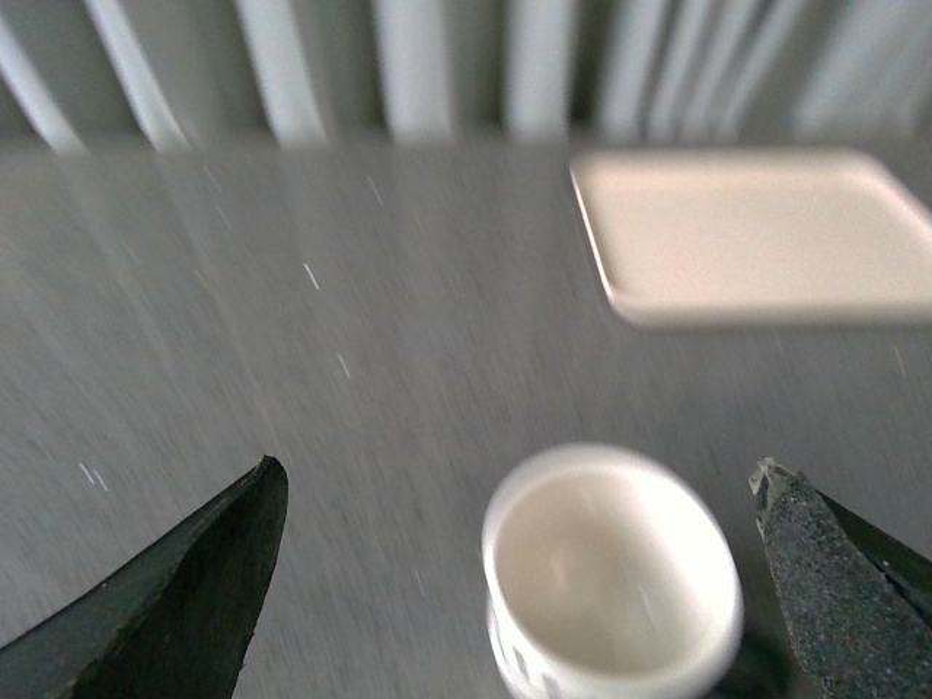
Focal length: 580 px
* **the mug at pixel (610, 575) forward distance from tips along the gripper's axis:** 12.2 cm
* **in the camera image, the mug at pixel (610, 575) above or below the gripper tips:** below
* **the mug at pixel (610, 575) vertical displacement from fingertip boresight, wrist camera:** down: 17.3 cm
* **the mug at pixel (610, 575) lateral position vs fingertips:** right: 6.6 cm
